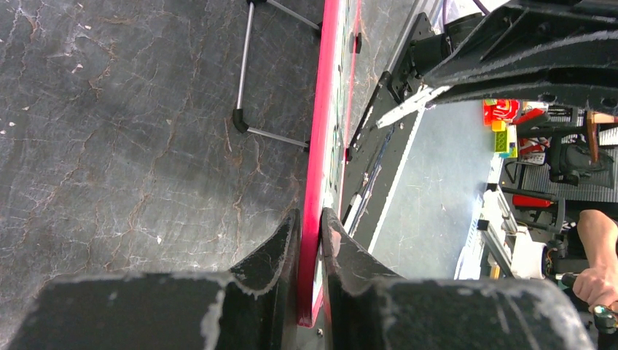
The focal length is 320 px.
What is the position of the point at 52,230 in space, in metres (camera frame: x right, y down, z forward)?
(-0.191, 0.040, 0.228)

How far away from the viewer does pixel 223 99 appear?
12.56 inches

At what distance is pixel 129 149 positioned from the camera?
0.26 meters

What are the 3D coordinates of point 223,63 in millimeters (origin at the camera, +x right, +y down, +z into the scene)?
(-92, -114, 319)

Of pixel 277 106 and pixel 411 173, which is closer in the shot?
pixel 277 106

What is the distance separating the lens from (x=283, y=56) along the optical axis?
37.1 cm

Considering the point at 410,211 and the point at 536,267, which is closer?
the point at 410,211

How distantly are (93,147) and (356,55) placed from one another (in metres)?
0.36

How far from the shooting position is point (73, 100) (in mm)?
236

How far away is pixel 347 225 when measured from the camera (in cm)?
45.2

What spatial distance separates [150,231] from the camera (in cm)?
27.3

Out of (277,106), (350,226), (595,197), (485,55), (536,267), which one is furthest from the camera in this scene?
(595,197)

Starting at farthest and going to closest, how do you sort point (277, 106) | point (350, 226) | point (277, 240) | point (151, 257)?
point (350, 226), point (277, 106), point (151, 257), point (277, 240)

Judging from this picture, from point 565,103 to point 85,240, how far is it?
1.197 feet

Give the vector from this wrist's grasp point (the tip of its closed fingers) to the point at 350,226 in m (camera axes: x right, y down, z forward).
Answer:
(0.055, 0.054, 0.306)

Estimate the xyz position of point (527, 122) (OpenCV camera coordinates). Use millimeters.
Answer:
(664, -168, 971)

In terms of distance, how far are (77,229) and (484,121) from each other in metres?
0.89

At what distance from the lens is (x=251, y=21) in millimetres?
341

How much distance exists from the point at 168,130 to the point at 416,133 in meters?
0.44

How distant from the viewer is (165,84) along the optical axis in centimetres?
28.0

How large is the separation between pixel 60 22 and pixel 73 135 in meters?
0.08

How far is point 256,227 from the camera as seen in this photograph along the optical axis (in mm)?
348

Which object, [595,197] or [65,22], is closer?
[65,22]

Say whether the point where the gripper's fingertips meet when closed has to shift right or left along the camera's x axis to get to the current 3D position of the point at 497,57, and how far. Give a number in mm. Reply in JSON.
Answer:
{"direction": "right", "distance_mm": 132}

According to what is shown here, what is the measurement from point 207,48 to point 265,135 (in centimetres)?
10.5

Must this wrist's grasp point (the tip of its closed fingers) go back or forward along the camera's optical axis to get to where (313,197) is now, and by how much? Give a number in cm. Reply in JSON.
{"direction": "back", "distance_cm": 3.4}

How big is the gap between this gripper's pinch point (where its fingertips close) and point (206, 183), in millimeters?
190
